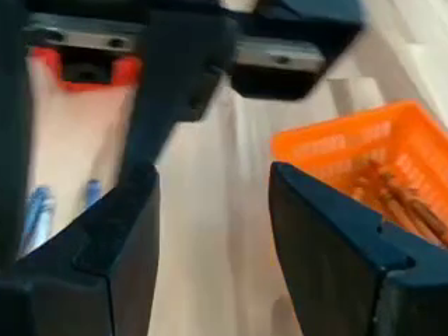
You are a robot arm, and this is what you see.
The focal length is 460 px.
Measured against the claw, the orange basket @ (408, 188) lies right.
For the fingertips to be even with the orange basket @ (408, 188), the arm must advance 18.7 centimetres.
